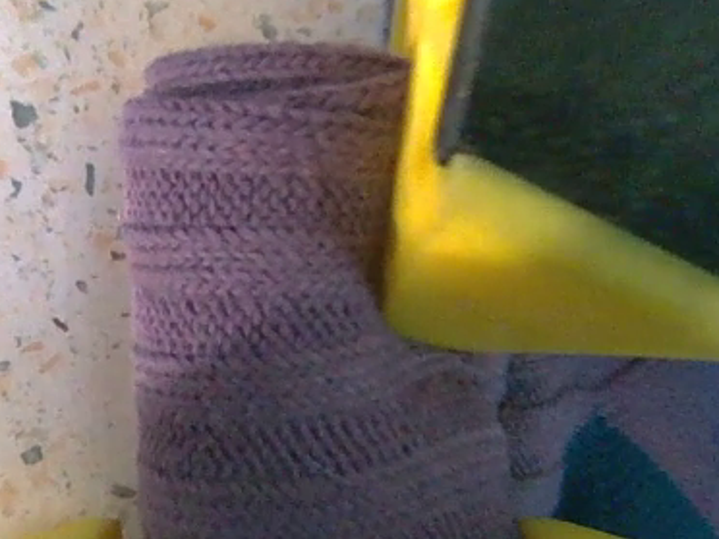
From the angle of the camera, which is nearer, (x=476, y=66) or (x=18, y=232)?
(x=476, y=66)

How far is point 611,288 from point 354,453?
2.9 centimetres

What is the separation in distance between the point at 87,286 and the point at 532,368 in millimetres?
58

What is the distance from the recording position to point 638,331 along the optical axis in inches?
2.51

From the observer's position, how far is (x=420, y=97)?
0.207 feet

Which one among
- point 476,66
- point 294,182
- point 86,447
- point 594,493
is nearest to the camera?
point 476,66

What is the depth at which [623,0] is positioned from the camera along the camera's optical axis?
0.043m

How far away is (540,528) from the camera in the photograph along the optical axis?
8.6cm

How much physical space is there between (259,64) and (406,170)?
0.017m

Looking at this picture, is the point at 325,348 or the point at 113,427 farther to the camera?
the point at 113,427

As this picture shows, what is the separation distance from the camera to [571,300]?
0.062m

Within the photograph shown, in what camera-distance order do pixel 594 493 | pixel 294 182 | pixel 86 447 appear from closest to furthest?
pixel 294 182
pixel 86 447
pixel 594 493

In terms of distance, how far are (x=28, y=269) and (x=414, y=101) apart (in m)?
0.050

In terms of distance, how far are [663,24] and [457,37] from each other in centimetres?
1.2

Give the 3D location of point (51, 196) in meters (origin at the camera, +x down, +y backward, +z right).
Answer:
(-0.009, -0.086, -0.036)

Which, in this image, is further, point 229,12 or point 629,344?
point 229,12

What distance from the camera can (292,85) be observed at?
6.8cm

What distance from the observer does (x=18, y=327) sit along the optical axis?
0.280ft

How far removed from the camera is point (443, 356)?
0.262 feet

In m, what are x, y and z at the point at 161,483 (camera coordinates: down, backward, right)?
(0.021, -0.074, -0.020)

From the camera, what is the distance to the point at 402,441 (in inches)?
2.98

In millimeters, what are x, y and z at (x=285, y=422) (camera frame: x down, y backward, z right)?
(14, -71, -7)
